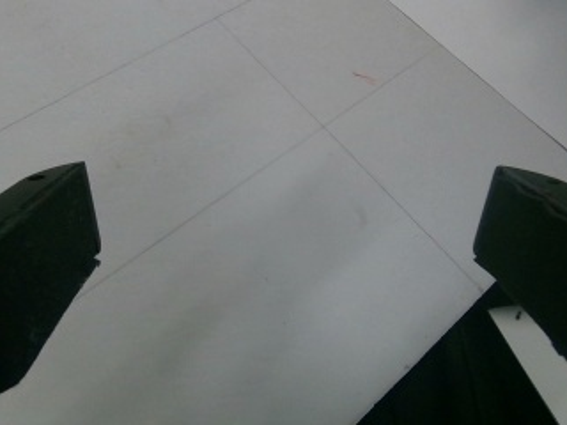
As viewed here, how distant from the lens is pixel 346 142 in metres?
0.20

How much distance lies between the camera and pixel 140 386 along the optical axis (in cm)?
14.4

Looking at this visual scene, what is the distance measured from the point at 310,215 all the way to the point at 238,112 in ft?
0.21

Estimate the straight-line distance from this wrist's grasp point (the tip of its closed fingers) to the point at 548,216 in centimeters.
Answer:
6.2

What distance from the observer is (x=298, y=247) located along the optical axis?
173mm

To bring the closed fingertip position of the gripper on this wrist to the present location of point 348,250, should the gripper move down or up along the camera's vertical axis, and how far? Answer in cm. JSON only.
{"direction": "down", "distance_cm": 2.2}

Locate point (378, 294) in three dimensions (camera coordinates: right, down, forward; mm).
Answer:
(41, 36, 170)

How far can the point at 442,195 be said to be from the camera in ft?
0.63

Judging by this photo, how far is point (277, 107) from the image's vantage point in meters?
0.20

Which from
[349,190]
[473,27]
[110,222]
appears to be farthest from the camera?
[473,27]

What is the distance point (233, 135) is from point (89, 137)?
0.228ft

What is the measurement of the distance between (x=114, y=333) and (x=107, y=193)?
0.205 feet

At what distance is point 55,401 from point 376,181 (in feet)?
0.54

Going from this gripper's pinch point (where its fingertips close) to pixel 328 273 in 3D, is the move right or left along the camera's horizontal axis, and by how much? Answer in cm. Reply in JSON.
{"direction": "right", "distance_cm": 2.1}

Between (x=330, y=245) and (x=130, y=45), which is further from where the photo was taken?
(x=130, y=45)

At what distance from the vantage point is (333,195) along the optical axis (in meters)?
0.18

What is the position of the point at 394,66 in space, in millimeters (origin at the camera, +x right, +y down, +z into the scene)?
(62, -82, 219)

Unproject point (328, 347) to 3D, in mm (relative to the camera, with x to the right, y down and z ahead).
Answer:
(18, 55, 158)

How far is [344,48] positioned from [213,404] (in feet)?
0.63

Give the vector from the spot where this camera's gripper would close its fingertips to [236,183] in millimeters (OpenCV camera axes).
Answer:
(-20, -9, 73)

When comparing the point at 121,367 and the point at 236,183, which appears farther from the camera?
the point at 236,183

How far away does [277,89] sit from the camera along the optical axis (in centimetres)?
20.4

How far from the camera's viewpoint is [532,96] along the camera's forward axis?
0.729ft

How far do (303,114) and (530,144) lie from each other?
12.1cm

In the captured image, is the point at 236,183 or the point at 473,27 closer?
the point at 236,183

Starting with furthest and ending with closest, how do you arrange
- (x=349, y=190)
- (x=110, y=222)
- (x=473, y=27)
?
(x=473, y=27), (x=349, y=190), (x=110, y=222)

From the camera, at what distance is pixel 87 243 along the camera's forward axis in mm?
82
